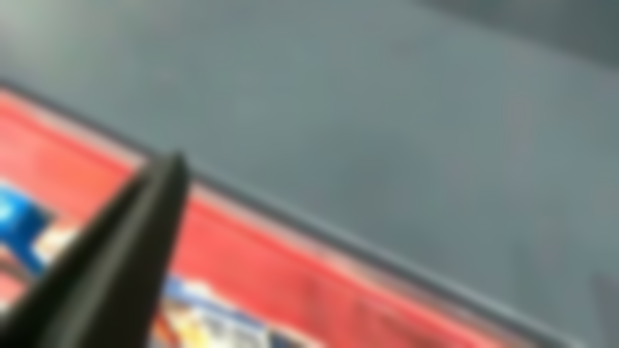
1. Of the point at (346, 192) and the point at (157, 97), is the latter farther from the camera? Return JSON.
{"value": true}
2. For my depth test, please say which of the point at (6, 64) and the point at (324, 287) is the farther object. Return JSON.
{"value": "point at (6, 64)"}
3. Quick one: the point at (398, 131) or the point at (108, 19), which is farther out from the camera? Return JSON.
{"value": "point at (108, 19)"}
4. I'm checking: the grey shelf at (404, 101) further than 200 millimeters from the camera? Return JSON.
{"value": true}
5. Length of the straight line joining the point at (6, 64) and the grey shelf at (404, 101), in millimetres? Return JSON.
{"value_mm": 196}
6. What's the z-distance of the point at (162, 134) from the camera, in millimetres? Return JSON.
{"value_mm": 279}
